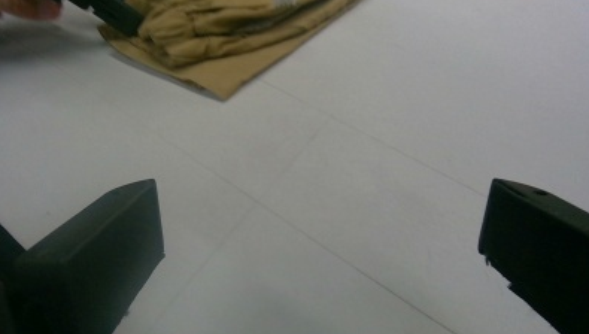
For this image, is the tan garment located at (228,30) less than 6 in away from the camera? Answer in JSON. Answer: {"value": false}
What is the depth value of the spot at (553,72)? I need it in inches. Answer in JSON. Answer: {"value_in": 11.4}
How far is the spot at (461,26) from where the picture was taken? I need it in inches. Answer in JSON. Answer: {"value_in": 12.7}
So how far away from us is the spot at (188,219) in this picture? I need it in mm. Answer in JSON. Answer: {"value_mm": 207}
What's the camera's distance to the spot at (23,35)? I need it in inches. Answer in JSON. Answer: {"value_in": 12.0}
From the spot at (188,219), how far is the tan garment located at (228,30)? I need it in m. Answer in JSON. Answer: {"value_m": 0.168}
